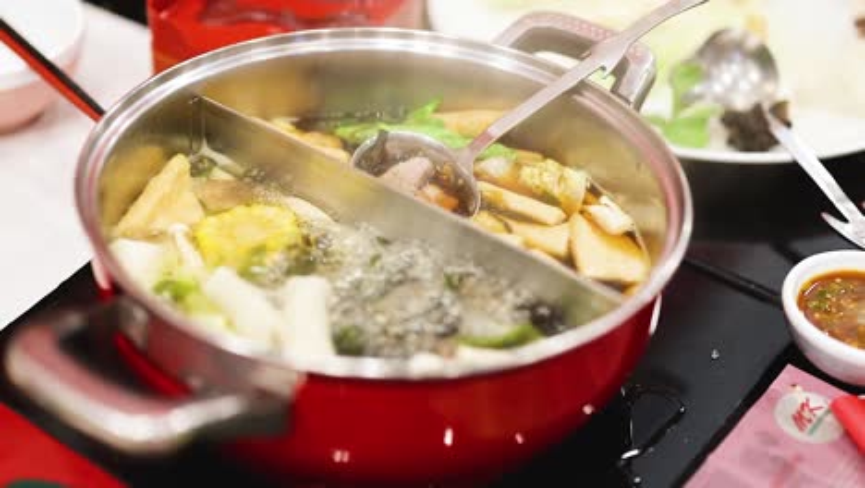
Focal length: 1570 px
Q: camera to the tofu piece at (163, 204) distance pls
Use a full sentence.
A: The depth of the tofu piece at (163, 204) is 74.4 cm.
